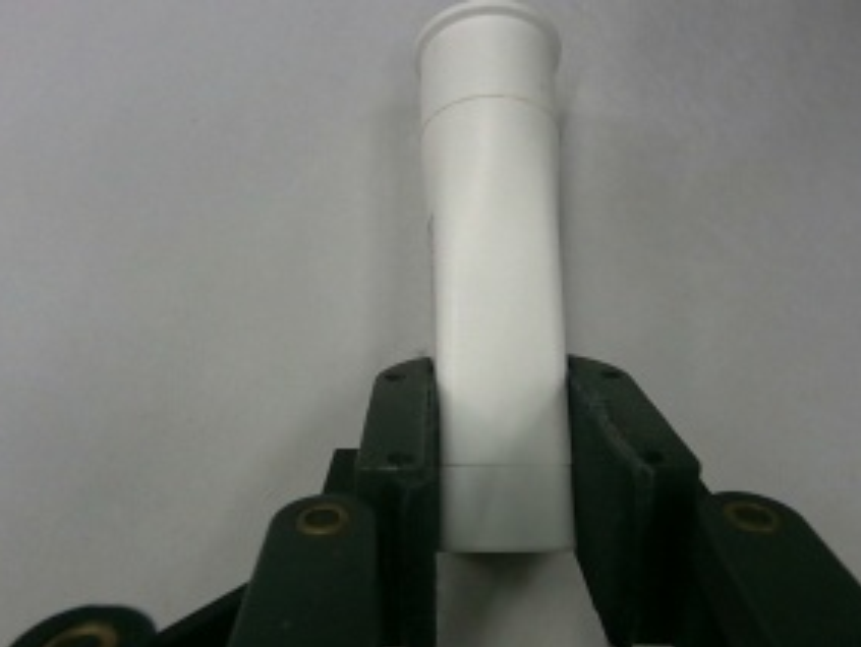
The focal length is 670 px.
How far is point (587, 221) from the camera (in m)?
0.131
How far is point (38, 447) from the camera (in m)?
0.115
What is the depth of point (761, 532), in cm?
6.6
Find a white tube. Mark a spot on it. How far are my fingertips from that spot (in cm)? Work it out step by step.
Where the fingertips would meet: at (499, 410), depth ≈ 11.4 cm
White tube: at (490, 44), depth ≈ 9.2 cm
Forward = object depth - fingertip depth = 9.2 - 11.4 = -2.2 cm
Right of the fingertips ≈ -0.3 cm
Down from the fingertips ≈ -5.3 cm
Straight-line distance = √(forward² + right² + down²) = √((-2.2)² + (-0.3)² + (-5.3)²) = 5.7 cm
